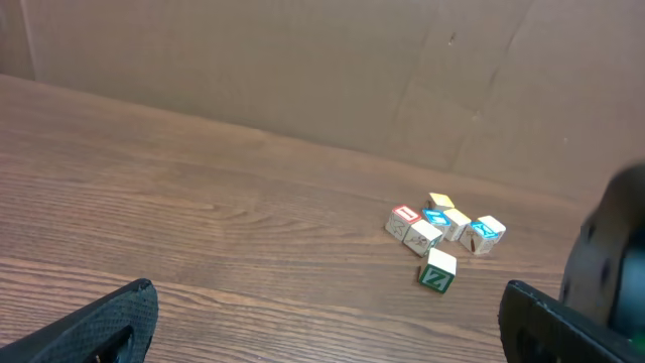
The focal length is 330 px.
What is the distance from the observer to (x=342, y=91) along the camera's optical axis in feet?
1.910

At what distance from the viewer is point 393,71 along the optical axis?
1.857ft

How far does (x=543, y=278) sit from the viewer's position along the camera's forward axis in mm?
422

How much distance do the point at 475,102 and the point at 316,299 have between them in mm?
477

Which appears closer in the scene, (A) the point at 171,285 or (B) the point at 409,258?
(A) the point at 171,285

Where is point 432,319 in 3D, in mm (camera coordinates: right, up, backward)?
(107, -134, -320)

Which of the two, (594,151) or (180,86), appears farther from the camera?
(594,151)

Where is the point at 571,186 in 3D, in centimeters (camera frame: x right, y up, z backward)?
(51.9, -0.7, -67.8)

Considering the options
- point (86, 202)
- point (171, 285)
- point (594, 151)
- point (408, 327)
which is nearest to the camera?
point (171, 285)

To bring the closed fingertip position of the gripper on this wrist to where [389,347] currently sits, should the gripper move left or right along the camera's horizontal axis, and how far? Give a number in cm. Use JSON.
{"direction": "right", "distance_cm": 5.8}

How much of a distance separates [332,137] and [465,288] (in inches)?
14.12

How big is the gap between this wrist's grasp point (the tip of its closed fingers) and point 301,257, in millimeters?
258

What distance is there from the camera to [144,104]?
0.592 metres

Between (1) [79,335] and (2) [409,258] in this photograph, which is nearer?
(1) [79,335]

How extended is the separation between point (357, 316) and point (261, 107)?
419mm

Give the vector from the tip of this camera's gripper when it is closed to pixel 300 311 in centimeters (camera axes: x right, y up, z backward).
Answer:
(-2.0, -8.1, -19.6)

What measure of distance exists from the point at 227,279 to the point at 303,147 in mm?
327

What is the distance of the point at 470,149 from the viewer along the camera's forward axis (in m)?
0.638

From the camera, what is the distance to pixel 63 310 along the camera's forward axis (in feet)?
0.786

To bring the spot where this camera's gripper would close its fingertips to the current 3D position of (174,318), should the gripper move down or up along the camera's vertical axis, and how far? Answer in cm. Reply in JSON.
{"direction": "down", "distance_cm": 7.3}

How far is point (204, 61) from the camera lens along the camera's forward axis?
55.8 cm

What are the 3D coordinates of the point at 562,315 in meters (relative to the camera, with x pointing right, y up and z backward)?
(0.051, -0.028, -0.069)

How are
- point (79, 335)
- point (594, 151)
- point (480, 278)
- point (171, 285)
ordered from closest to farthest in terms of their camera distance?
point (79, 335) < point (171, 285) < point (480, 278) < point (594, 151)

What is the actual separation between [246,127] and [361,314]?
412 millimetres

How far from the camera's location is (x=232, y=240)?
13.57 inches

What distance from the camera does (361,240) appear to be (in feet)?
1.307

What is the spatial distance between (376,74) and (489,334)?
42.5 centimetres
